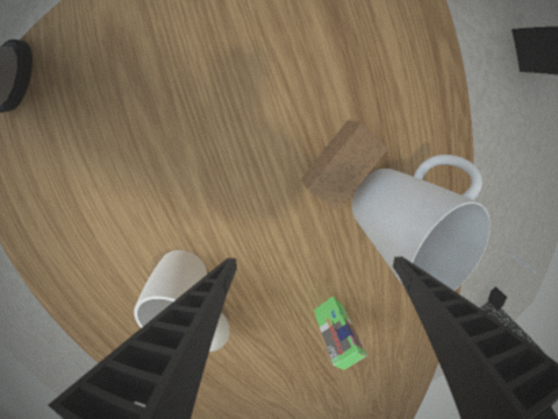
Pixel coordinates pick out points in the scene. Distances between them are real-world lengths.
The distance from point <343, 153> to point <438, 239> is 13.5 centimeters.
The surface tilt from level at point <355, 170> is 0°.
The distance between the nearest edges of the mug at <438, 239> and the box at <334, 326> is 9.9 centimeters.
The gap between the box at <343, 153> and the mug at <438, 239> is 1.6 centimeters.
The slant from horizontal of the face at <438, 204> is 87°.
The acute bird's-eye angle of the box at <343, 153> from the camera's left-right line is 53°.
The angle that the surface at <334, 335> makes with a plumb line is 0°.
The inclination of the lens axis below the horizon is 66°.
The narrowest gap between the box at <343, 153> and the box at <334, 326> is 14.1 centimeters.
